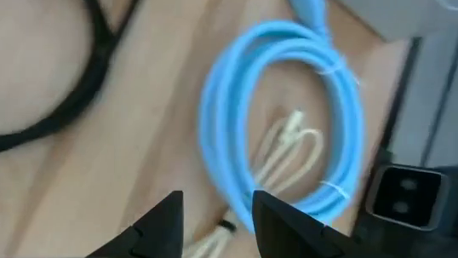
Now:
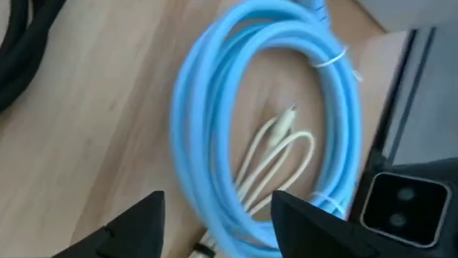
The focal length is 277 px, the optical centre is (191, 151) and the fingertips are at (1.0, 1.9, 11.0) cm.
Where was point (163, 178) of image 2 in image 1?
[193, 167]
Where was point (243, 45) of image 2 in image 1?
[257, 59]
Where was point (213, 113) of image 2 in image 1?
[233, 115]
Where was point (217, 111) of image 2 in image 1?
[236, 113]
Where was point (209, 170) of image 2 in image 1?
[230, 162]
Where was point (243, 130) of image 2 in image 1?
[257, 127]
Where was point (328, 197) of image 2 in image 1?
[334, 185]
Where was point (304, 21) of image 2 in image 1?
[308, 38]
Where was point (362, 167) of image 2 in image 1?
[367, 160]
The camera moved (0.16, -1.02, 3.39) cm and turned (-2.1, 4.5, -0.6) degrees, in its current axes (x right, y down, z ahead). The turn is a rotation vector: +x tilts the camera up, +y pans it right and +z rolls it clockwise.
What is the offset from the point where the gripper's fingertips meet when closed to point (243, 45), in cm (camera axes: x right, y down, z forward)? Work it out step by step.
Same point in image 1: (257, 59)
Lens distortion: small
Corrected for the turn = (257, 59) rotated by (2.1, -4.5, 0.6) degrees = (236, 50)
Disparity in x = 236 - 243 = -7 px, too small to triangulate
Estimated depth ≈ 12.3 cm
Right of the camera = (x - centre x) · depth / focal length = (243 - 191) · 12.3 / 277 = 2.3 cm
Down from the camera = (y - centre y) · depth / focal length = (45 - 151) · 12.3 / 277 = -4.7 cm
Offset = (right, down, depth) - fingertips = (2.3, -4.7, 12.3) - (1.0, 1.9, 11.0) = (1.3, -6.6, 1.3) cm
Would the fingertips close on that exact spot? no
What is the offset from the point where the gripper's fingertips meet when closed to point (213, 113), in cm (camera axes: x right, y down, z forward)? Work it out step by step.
Same point in image 1: (233, 115)
Lens distortion: small
Corrected for the turn = (233, 115) rotated by (2.1, -4.5, 0.6) degrees = (212, 105)
Disparity in y = 105 - 113 = -8 px, too small to triangulate
Estimated depth ≈ 11.9 cm
Right of the camera = (x - centre x) · depth / focal length = (213 - 191) · 11.9 / 277 = 0.9 cm
Down from the camera = (y - centre y) · depth / focal length = (113 - 151) · 11.9 / 277 = -1.6 cm
Offset = (right, down, depth) - fingertips = (0.9, -1.6, 11.9) - (1.0, 1.9, 11.0) = (-0.1, -3.5, 0.9) cm
Would the fingertips close on that exact spot? no
